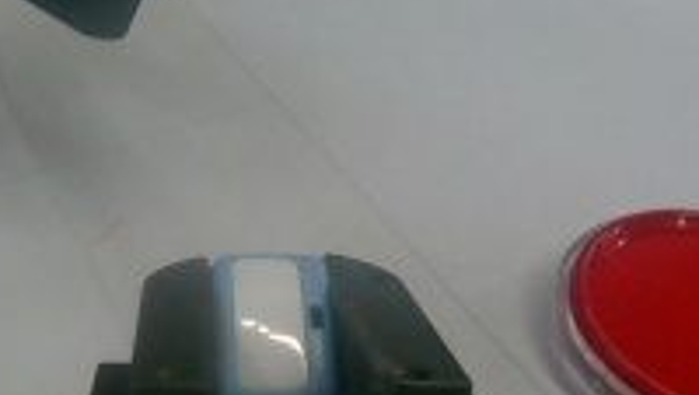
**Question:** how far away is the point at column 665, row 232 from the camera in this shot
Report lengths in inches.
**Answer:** 9.5

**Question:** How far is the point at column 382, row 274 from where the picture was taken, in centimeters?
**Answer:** 9.9

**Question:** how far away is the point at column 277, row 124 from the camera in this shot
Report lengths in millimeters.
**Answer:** 286

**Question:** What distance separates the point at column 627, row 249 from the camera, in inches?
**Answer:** 9.2

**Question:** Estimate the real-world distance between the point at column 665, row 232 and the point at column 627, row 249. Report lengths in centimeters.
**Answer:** 1.5

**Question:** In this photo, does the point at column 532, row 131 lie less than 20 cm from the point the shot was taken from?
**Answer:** no

